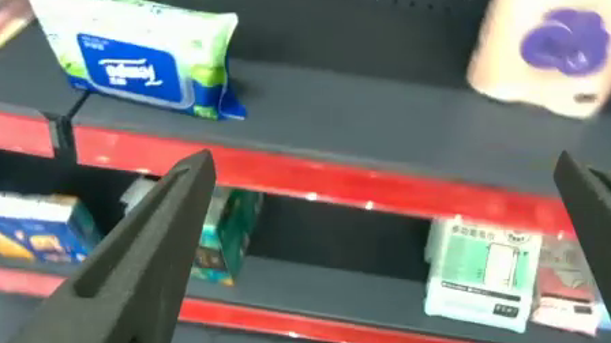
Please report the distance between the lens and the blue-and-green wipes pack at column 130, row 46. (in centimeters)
42.9 centimeters
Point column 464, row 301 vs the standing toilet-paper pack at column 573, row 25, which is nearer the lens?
the standing toilet-paper pack at column 573, row 25
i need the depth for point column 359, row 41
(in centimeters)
57.1 centimeters
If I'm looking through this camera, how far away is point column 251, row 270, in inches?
32.1 inches
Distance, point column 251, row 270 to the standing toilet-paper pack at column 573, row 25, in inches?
24.7 inches
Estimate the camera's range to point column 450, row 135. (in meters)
0.460 meters
